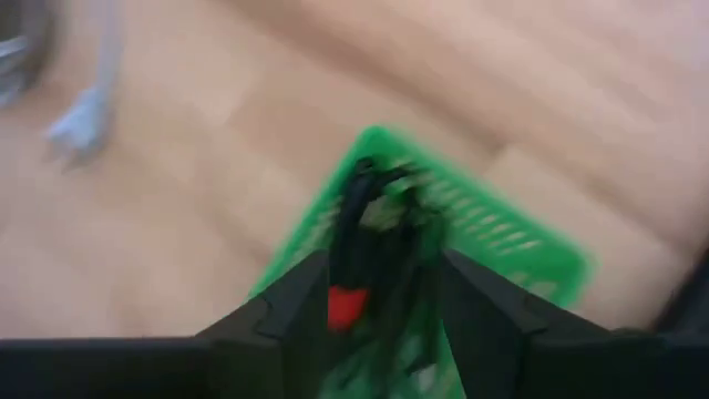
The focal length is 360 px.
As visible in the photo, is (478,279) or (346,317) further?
(346,317)

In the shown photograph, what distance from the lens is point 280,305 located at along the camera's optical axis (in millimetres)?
67

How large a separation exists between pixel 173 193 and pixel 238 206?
46 millimetres

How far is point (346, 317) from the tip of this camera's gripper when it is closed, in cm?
7.6

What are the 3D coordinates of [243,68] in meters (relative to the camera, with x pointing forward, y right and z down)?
(0.240, -0.073, -0.089)

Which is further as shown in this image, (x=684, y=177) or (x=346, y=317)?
(x=684, y=177)

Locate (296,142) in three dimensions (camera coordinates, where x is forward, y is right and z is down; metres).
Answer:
(0.231, -0.035, -0.038)

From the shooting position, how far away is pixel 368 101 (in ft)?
0.751

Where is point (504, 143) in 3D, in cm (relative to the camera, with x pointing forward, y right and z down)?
(21.7, 9.3, -3.5)

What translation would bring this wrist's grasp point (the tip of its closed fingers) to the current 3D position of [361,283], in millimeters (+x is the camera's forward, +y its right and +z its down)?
(64, -6, 21)

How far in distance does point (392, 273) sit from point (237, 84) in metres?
0.161

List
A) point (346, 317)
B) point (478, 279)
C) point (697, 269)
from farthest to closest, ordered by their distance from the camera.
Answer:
point (697, 269) → point (346, 317) → point (478, 279)

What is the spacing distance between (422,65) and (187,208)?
0.177 metres

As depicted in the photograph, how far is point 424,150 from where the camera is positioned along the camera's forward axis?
0.221 meters

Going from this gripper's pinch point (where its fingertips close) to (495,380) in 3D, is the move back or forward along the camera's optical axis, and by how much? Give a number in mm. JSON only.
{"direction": "back", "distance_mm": 37}

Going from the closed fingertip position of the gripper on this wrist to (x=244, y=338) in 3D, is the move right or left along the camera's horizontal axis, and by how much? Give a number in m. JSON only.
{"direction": "left", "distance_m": 0.027}

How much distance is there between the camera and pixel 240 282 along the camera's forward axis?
224 millimetres

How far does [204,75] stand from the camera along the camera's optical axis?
242 mm

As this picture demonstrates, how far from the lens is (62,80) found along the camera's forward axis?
9.89 inches

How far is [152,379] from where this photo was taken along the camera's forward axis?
3.5 cm

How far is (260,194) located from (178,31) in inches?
5.13

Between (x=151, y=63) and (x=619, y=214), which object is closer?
(x=619, y=214)

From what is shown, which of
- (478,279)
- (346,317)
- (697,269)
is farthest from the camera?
(697,269)

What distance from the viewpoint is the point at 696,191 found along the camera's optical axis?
0.667ft

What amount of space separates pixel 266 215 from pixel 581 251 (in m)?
0.189

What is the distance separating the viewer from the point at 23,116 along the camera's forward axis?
25.1 centimetres

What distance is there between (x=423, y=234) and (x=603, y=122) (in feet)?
0.444
